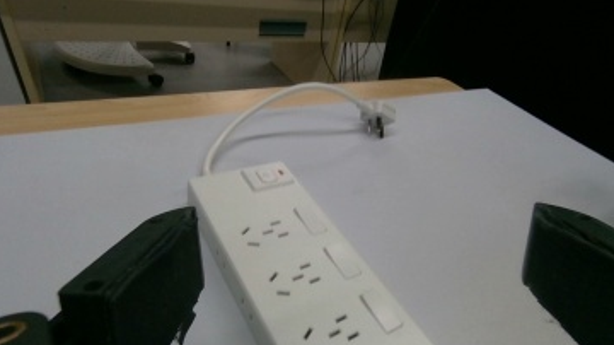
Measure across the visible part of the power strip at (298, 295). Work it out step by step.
Actual span ~ 9.0 cm
Edges: (252, 333), (354, 250)
Apparent span = sqrt((354 - 252)**2 + (333 - 250)**2) = 132 px
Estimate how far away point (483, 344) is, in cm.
25.8
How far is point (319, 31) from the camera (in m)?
1.614
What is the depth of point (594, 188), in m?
0.463
